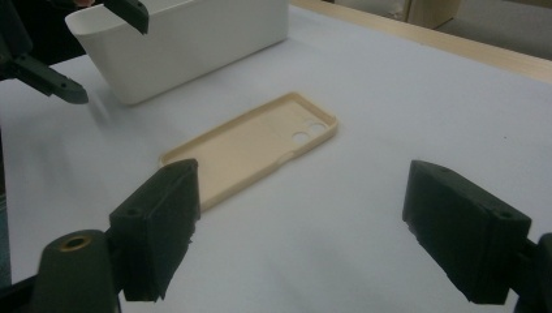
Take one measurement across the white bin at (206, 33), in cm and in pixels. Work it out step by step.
Real span ≈ 26.0 cm
Opposite edges: (92, 57), (287, 34)
Span in pixels = √((287 − 92)² + (57 − 34)²) = 196 px
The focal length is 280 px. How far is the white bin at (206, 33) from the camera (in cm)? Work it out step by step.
Depth = focal length × real span / span in pixels = 280 × 26.0 / 196 = 37.1 cm
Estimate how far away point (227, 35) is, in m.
0.371
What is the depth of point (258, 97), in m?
0.338
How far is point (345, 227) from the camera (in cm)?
21.0
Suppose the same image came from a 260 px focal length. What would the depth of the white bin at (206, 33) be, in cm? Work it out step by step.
Depth = focal length × real span / span in pixels = 260 × 26.0 / 196 = 34.5 cm
